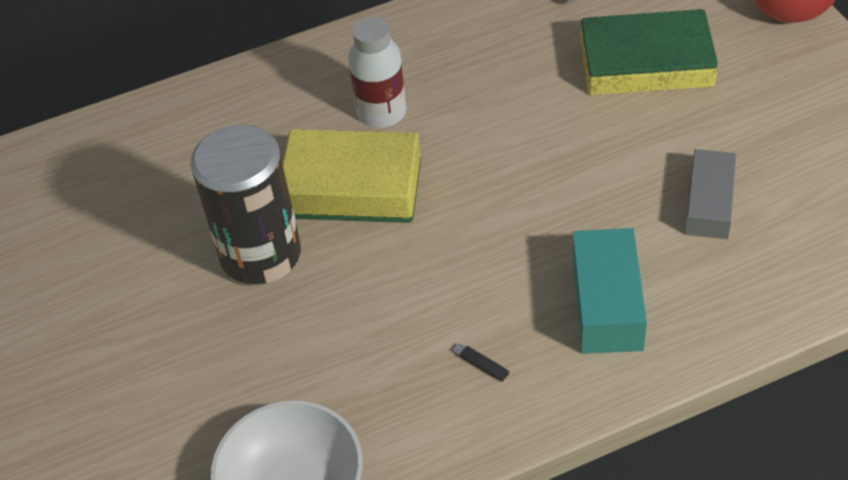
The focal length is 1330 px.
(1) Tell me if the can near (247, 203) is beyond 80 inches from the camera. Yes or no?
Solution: no
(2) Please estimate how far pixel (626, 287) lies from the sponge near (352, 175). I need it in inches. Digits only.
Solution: 9.5
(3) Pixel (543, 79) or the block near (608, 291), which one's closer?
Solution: block near (608, 291)
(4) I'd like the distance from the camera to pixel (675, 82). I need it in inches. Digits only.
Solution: 45.1
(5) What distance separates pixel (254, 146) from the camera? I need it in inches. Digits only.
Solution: 38.5
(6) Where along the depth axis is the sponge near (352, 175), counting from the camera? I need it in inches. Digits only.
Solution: 42.2
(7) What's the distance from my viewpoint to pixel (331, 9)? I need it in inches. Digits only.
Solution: 98.3
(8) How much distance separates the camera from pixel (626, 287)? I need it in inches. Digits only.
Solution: 38.6
